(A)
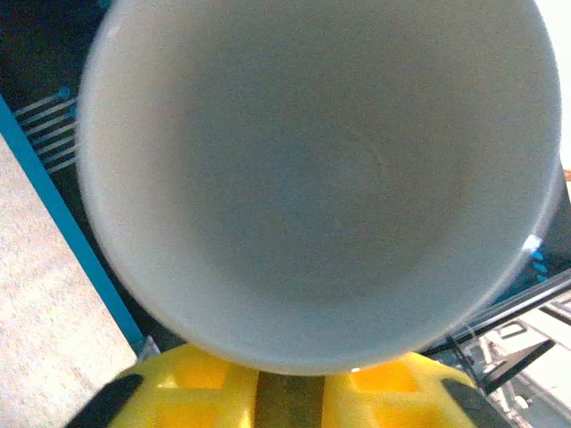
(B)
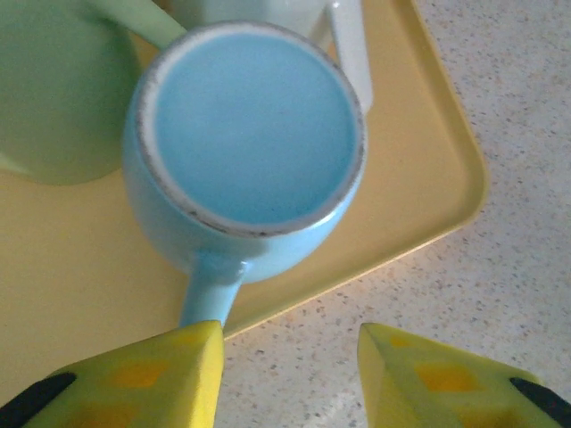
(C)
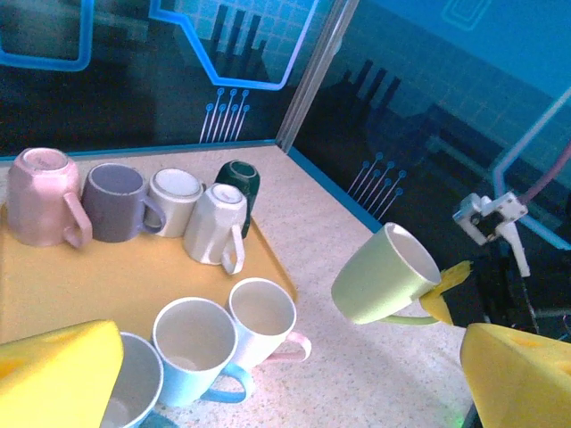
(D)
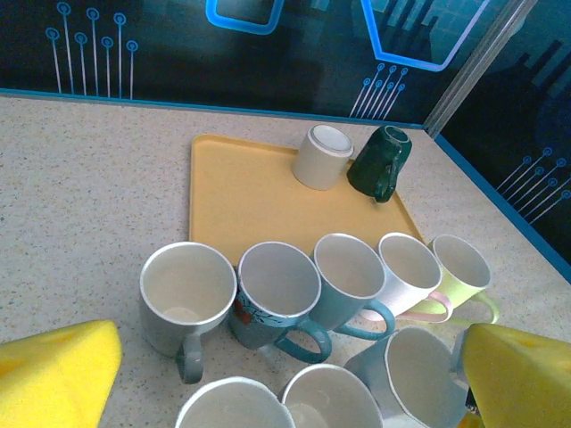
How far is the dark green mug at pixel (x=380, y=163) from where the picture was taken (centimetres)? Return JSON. {"estimate_cm": 59.0}
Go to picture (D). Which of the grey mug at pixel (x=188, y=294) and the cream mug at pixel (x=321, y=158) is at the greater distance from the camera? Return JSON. {"estimate": "cream mug"}
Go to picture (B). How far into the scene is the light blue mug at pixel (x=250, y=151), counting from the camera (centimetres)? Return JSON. {"estimate_cm": 8.3}
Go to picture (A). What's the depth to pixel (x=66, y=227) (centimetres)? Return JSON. {"estimate_cm": 61.5}
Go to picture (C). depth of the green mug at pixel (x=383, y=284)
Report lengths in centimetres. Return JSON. {"estimate_cm": 36.2}
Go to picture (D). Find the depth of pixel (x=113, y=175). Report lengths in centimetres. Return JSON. {"estimate_cm": 47.7}
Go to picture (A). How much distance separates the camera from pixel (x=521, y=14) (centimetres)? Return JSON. {"estimate_cm": 5.5}
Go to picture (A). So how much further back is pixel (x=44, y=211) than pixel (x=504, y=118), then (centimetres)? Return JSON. {"estimate_cm": 49.2}
